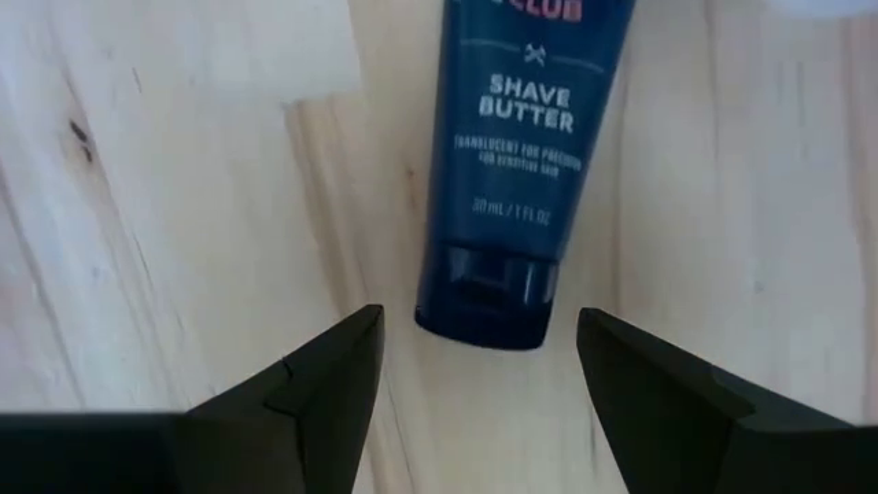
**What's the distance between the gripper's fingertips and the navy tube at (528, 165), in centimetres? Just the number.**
4.2

